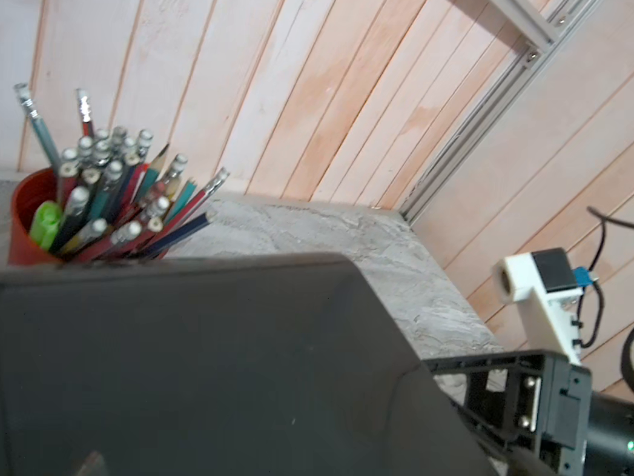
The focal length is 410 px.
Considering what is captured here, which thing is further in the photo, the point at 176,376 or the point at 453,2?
the point at 453,2

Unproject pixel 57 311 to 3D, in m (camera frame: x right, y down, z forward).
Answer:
(-0.092, 0.024, 0.141)

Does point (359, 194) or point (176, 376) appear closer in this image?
point (176, 376)

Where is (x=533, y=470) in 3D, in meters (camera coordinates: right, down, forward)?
(0.045, 0.045, 0.086)

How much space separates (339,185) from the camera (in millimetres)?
713

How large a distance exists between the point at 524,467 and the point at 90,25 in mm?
437

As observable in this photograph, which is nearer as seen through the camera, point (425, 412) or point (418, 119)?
point (425, 412)

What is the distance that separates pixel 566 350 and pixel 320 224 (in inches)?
15.94

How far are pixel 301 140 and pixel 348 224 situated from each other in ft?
0.52

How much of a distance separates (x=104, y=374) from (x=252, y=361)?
0.06 meters

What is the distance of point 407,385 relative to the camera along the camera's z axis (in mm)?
204

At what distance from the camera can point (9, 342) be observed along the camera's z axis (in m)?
0.12

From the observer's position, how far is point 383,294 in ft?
1.93

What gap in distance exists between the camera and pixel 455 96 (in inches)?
28.02

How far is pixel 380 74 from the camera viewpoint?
0.59 m

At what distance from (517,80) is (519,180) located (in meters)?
0.16

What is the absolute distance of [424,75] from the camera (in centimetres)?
63.8

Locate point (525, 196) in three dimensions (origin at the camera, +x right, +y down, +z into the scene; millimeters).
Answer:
(367, -69, 732)

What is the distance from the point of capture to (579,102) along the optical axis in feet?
2.21

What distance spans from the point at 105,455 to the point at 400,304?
518 millimetres

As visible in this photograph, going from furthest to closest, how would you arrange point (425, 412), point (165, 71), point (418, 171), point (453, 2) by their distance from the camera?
point (418, 171) → point (453, 2) → point (165, 71) → point (425, 412)

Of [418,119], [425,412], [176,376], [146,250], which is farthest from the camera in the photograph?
[418,119]

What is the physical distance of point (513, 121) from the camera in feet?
2.43
